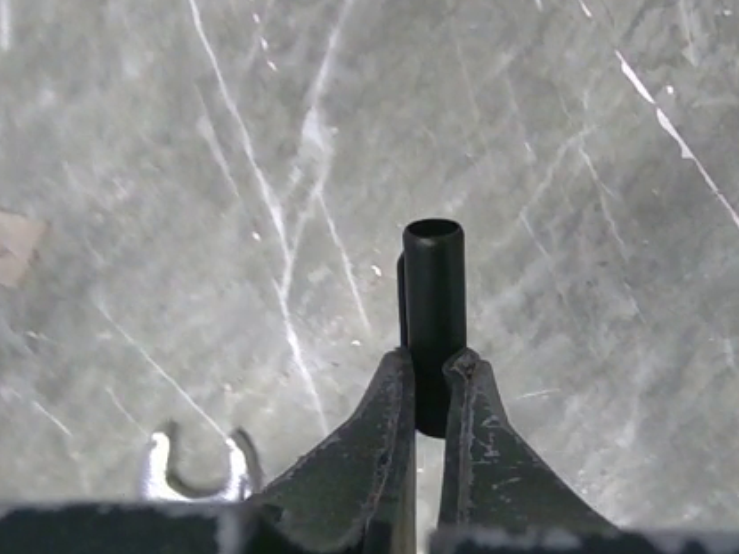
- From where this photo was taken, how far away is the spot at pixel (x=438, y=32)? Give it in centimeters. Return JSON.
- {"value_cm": 29.8}
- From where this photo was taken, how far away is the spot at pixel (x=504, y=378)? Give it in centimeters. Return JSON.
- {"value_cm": 29.9}
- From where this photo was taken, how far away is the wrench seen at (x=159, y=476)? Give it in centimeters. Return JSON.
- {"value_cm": 32.2}
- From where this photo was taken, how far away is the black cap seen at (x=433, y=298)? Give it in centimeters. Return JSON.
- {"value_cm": 13.6}
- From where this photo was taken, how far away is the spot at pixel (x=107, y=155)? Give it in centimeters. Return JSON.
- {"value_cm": 32.4}
